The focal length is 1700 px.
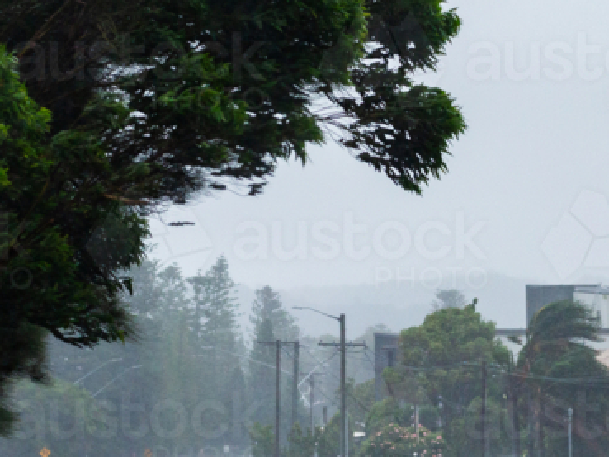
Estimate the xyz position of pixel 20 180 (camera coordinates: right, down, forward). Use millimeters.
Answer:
(-1978, -329, 12284)

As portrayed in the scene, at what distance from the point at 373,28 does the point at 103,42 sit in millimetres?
2754

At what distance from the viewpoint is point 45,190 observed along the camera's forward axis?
12.6m

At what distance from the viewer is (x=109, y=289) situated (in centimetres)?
1561

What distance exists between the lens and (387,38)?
15.5 metres

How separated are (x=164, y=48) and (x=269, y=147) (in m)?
1.19

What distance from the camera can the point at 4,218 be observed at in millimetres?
12129

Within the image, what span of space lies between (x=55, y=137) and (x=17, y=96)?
81 cm

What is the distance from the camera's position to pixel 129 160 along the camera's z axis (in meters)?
13.8

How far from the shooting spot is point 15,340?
1420 centimetres

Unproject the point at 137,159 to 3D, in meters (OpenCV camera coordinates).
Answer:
(-1.33, -0.55, 13.99)

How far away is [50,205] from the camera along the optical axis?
12.7m

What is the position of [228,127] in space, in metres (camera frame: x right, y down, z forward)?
(-0.57, -0.76, 13.19)

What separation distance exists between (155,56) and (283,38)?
40.8 inches

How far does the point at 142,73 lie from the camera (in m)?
13.9

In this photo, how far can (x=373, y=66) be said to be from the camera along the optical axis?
15406mm
